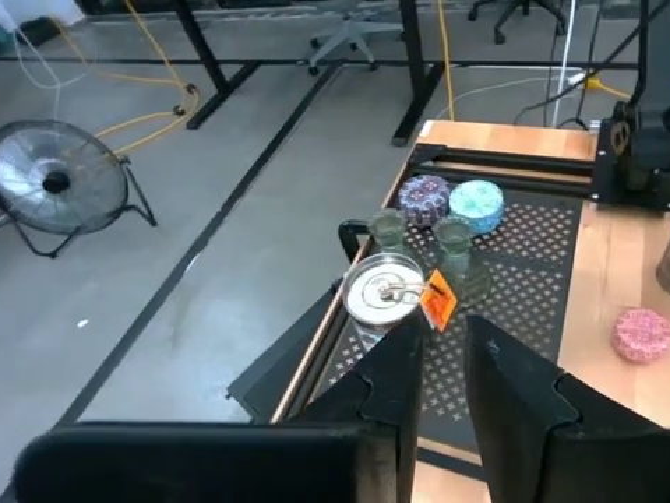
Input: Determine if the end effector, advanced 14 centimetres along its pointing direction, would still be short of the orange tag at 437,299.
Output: yes
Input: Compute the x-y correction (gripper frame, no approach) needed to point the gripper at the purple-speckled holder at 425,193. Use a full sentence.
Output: The sideways and vertical offset from the gripper's axis to the purple-speckled holder at 425,193 is 19 millimetres to the right and 60 millimetres down.
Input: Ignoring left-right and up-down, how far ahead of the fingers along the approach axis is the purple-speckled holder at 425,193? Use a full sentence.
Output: Only counting the approach direction, the purple-speckled holder at 425,193 is forward of the fingertip plane by 442 millimetres.
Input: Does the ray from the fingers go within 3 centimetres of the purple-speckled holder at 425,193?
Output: no
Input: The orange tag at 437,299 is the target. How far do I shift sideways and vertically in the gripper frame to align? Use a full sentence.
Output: To line the gripper up with the orange tag at 437,299 in its own frame, it should move 23 millimetres to the right and 121 millimetres down.
